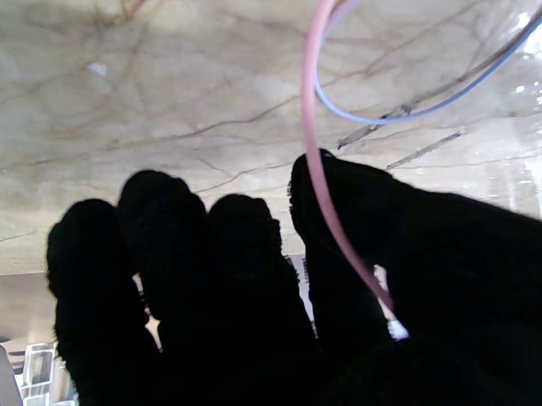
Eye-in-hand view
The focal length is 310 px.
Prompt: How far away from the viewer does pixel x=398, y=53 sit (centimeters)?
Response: The depth of pixel x=398, y=53 is 10.3 centimeters.

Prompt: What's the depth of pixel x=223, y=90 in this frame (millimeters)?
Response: The estimated depth of pixel x=223, y=90 from the camera is 110 millimeters.

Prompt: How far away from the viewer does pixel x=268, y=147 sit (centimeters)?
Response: Relative to the camera, pixel x=268, y=147 sits at a depth of 15.2 centimeters.

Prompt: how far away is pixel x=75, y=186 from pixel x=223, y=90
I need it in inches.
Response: The straight-line distance between pixel x=223, y=90 and pixel x=75, y=186 is 4.2 inches.

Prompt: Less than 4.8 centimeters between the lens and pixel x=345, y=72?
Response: no

